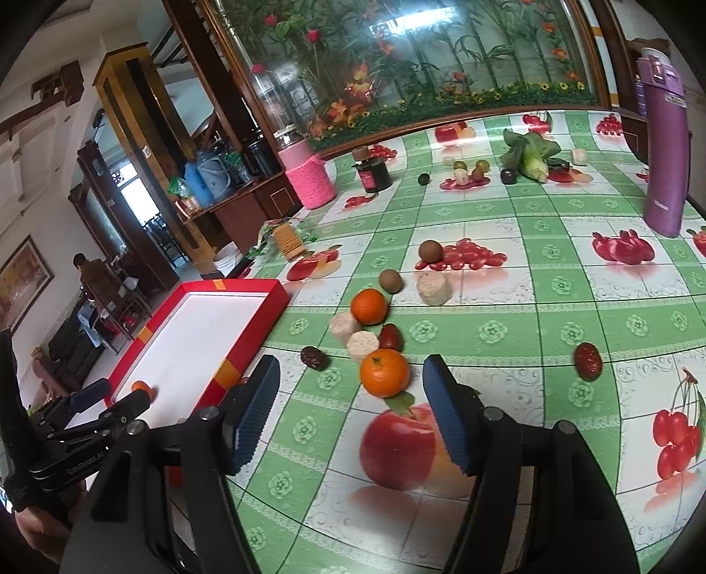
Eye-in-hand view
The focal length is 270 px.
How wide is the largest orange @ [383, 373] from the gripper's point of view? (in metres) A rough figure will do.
0.03 m
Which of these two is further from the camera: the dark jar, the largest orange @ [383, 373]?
the dark jar
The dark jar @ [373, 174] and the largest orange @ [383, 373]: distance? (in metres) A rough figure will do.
0.41 m
